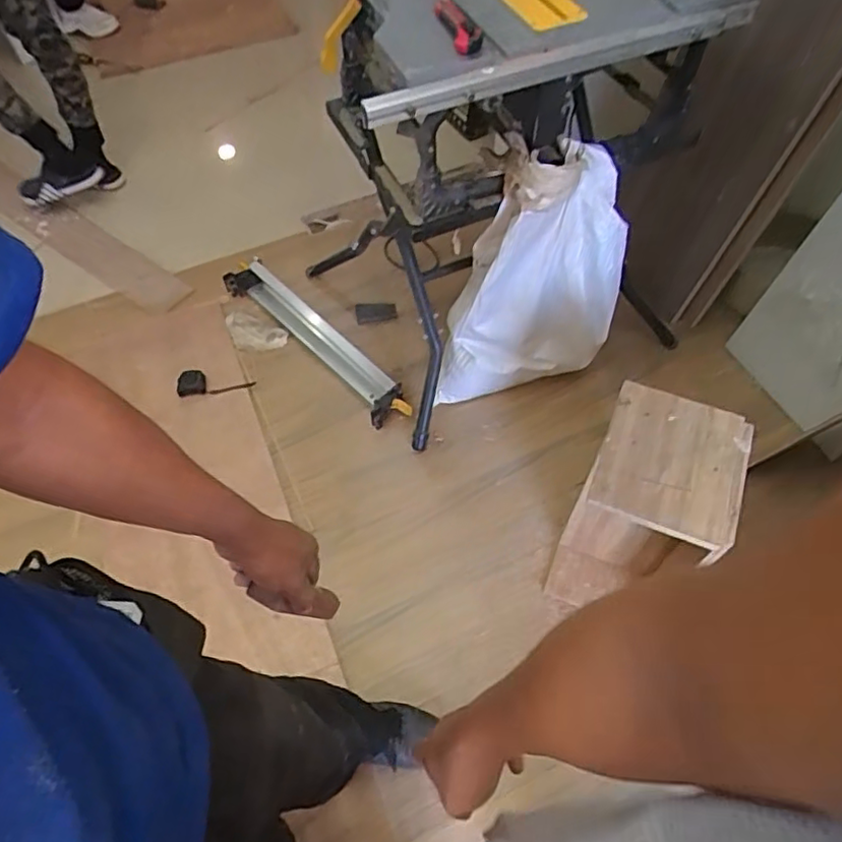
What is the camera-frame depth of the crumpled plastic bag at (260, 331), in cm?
176.2
